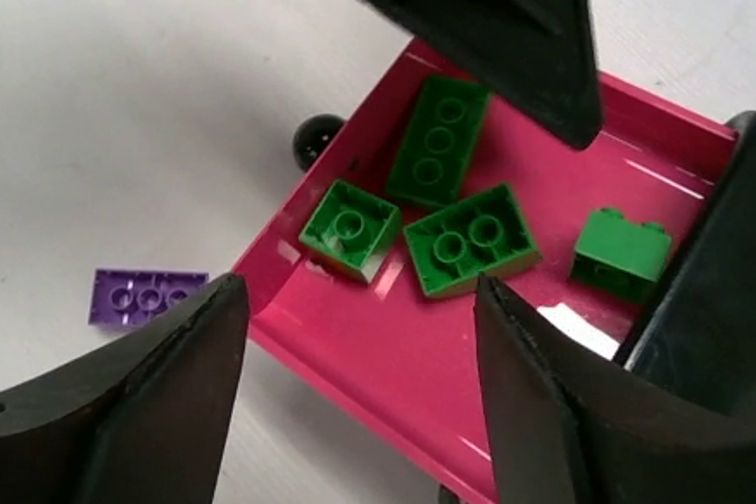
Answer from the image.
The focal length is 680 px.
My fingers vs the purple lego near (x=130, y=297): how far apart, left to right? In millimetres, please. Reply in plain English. 140 mm left.
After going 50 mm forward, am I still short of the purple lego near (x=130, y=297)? yep
